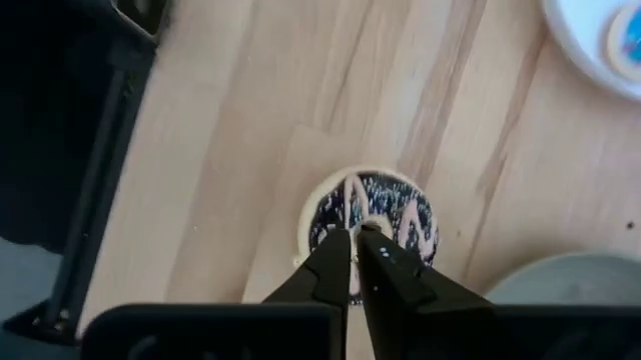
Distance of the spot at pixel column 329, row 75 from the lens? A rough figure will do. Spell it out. Twenty centimetres
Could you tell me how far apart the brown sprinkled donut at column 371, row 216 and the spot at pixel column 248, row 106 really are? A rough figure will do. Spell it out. Ten centimetres
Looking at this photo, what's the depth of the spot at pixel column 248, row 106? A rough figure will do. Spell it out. Twenty centimetres
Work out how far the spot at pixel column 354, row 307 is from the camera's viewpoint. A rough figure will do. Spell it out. Twenty-one centimetres
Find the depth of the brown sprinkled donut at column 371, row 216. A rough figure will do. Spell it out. Eighteen centimetres
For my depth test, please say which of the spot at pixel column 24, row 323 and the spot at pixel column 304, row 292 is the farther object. The spot at pixel column 24, row 323
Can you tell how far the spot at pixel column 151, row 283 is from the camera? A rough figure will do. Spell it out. Twenty centimetres
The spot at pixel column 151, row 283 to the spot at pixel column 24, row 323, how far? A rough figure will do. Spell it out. Eight centimetres
